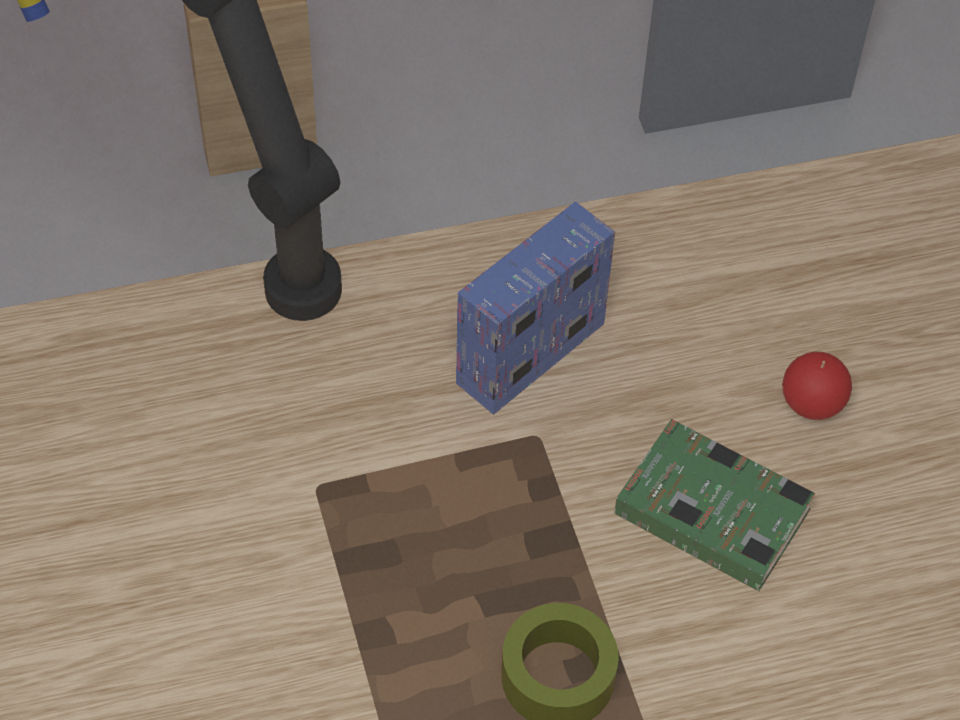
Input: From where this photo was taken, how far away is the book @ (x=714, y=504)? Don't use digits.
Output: Two hundred four centimetres
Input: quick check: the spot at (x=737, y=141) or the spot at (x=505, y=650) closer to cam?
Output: The spot at (x=505, y=650)
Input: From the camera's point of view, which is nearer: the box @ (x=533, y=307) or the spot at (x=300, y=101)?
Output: The box @ (x=533, y=307)
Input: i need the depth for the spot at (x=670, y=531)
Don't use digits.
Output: Two hundred three centimetres
